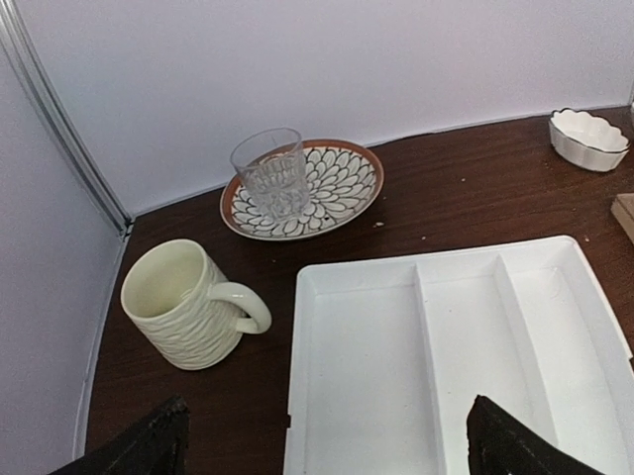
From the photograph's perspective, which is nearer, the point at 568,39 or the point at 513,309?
the point at 513,309

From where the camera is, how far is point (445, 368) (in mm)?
247

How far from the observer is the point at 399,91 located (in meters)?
0.478

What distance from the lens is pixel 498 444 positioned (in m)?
0.071

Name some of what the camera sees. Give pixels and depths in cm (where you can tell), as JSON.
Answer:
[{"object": "patterned plate", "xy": [342, 183], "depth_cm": 43.2}, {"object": "glass", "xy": [272, 176]}, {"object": "cream mug", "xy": [188, 302], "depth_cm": 24.1}]

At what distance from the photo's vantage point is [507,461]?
65 millimetres

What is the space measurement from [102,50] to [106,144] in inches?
6.05

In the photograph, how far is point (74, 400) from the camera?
29.5cm

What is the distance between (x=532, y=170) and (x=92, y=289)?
0.663 m

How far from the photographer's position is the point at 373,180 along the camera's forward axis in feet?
1.292

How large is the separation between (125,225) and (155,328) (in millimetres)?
379

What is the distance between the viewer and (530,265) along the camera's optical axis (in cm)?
28.5

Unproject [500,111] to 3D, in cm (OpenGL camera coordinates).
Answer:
(32.2, 25.1, -52.2)

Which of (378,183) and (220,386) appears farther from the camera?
(378,183)

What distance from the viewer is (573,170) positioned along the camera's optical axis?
0.388m

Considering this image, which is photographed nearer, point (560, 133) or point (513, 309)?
point (513, 309)

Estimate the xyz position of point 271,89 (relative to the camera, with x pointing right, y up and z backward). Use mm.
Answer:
(-79, 230, -445)

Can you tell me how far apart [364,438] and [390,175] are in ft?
1.098
